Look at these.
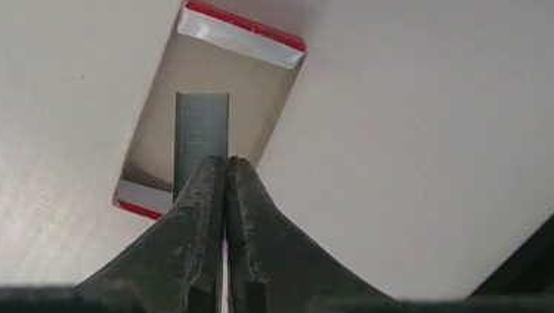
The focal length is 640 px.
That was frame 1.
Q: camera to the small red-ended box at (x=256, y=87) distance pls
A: 7.6 in
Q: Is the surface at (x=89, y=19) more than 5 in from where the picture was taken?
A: yes
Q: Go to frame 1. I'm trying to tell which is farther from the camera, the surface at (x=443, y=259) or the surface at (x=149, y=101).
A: the surface at (x=443, y=259)
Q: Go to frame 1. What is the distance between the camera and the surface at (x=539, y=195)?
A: 9.0 in
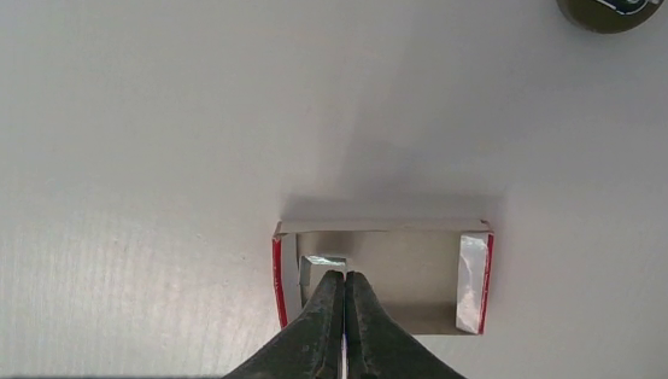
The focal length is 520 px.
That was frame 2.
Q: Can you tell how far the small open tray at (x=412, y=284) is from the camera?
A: 6.7 in
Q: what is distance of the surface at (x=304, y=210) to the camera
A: 6.6 in
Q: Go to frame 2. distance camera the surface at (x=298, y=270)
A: 6.7 in
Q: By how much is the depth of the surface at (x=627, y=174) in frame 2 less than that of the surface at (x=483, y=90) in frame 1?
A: 2.0 in
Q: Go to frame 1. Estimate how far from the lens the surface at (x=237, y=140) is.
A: 7.9 in
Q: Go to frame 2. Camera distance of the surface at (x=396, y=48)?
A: 5.9 in
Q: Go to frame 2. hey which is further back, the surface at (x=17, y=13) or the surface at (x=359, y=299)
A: the surface at (x=17, y=13)
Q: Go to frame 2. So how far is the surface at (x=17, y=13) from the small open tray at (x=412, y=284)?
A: 5.7 in
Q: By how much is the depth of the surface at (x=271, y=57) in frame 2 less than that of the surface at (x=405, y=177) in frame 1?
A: 2.5 in
